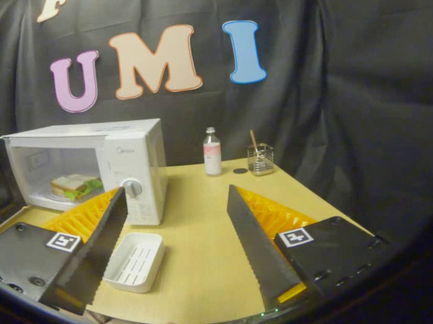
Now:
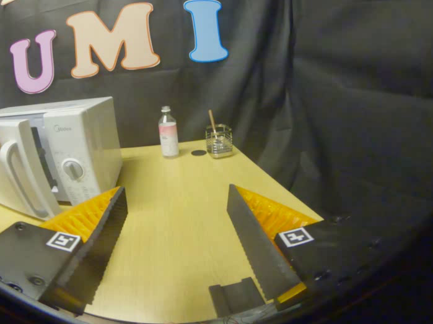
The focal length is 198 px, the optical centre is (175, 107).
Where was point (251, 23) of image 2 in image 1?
[287, 42]
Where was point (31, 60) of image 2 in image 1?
[73, 80]
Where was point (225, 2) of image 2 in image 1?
[261, 22]
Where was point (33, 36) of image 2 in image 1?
[74, 56]
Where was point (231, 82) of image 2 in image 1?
[270, 102]
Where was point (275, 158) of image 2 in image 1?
[311, 173]
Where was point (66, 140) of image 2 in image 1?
[128, 161]
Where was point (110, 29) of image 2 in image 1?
[153, 52]
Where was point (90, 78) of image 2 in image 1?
[134, 99]
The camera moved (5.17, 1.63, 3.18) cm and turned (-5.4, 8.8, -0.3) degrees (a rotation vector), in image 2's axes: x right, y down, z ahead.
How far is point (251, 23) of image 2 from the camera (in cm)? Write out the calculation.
In image 1: (287, 42)
Lens distortion: too large to triangulate
Depth ≈ 71.8 cm
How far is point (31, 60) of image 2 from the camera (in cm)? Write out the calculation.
In image 1: (73, 80)
Lens distortion: too large to triangulate
Depth ≈ 70.4 cm
